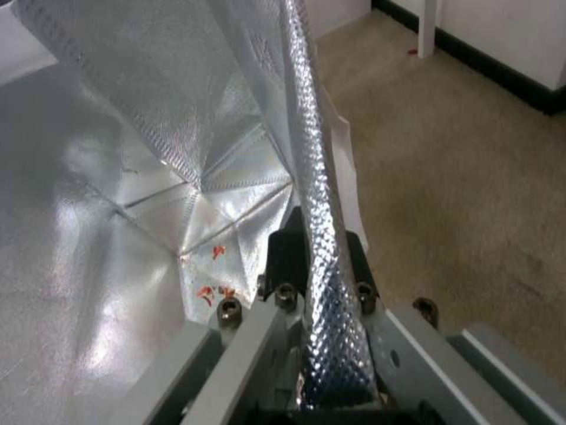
### Please report the distance between the lens and the point at (x=477, y=234).
~63.2cm

### Please report the distance between the lens and the point at (x=481, y=117).
~81.8cm

### Please report the distance between the lens and the point at (x=562, y=188).
~64.3cm

